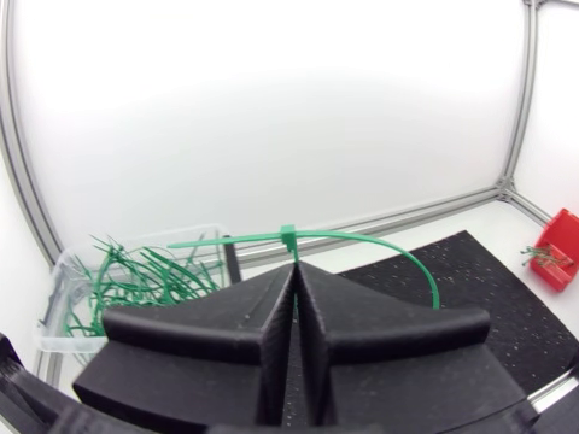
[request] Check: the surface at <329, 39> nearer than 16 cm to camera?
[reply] No.
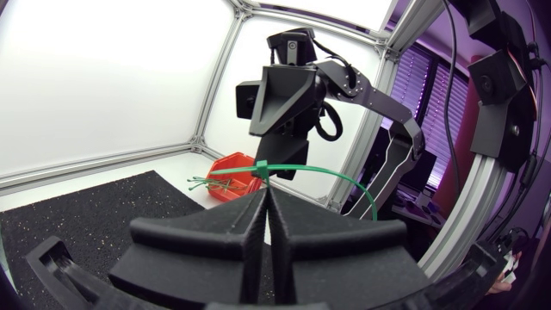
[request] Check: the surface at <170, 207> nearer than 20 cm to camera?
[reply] No.
